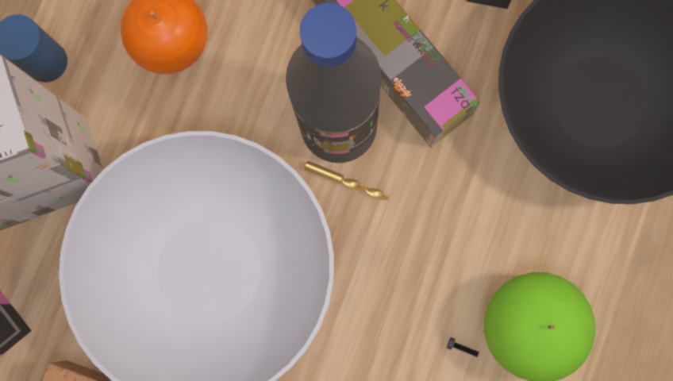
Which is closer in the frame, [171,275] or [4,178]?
[4,178]

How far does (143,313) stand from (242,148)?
0.484 feet

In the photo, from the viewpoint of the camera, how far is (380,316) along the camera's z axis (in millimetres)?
678

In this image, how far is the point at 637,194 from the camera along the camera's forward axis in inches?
25.22

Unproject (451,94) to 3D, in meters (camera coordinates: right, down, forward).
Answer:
(0.085, -0.071, 0.659)

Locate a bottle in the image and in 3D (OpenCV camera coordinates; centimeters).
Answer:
(334, 86), at (-0.1, -6.1, 52.2)

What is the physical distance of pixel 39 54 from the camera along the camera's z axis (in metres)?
0.660

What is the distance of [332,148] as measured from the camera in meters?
0.638

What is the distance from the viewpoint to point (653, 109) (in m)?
0.690

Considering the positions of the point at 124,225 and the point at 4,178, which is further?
the point at 124,225

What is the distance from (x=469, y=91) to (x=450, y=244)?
0.117m

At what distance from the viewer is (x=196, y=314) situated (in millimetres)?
678

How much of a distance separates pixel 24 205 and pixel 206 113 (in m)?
0.153

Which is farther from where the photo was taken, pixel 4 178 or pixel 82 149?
pixel 82 149

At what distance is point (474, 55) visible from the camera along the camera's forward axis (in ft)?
2.314

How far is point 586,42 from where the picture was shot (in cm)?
69.7

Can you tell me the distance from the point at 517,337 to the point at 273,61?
0.931ft

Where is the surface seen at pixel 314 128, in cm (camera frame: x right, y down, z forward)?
(-1.4, -4.0, 58.3)
